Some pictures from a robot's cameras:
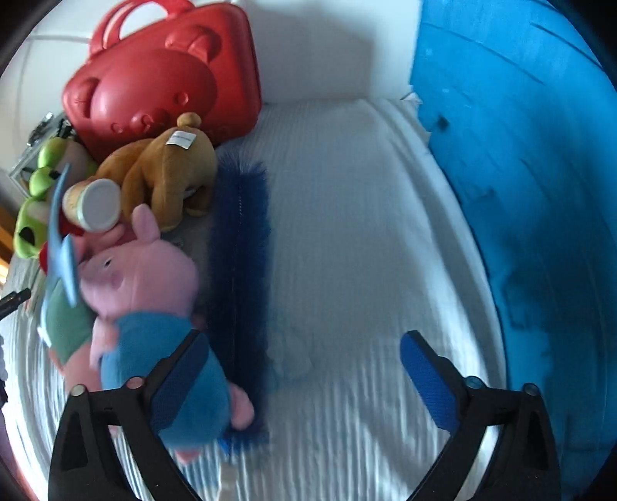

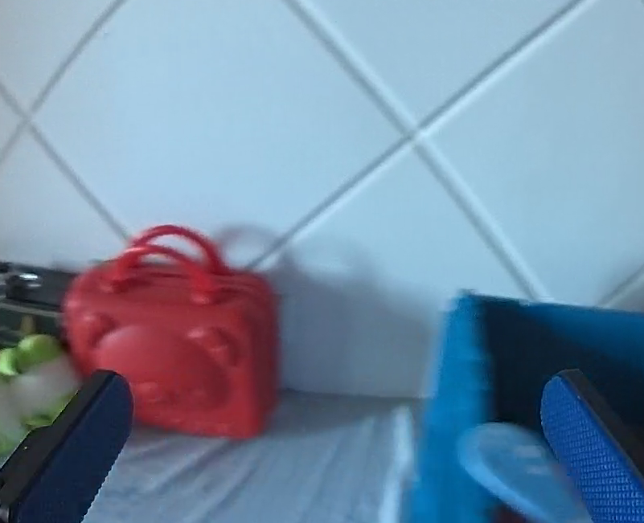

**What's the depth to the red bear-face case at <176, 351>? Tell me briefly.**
Approximately 62 cm.

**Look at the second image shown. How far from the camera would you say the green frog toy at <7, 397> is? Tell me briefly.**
That's 57 cm.

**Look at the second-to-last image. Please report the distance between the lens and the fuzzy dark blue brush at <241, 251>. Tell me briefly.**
24 cm.

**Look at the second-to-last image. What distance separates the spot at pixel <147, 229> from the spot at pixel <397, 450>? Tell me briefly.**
I get 28 cm.

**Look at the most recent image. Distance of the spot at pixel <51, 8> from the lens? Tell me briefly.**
62 cm.

